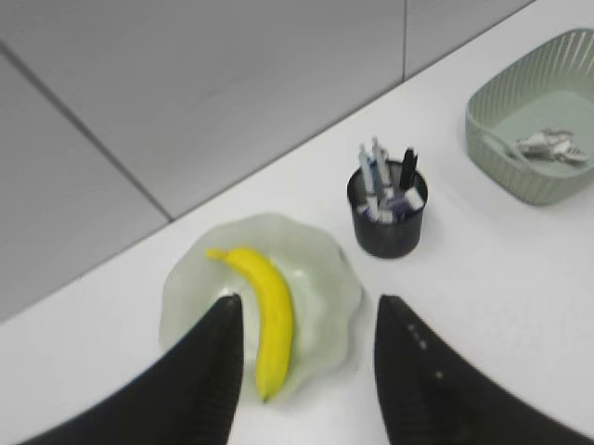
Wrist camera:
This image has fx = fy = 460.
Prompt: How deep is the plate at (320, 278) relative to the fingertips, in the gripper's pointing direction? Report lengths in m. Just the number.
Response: 0.361

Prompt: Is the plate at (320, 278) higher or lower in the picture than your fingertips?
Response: higher

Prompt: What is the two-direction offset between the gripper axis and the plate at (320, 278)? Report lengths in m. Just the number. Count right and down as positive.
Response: [0.022, 0.191]

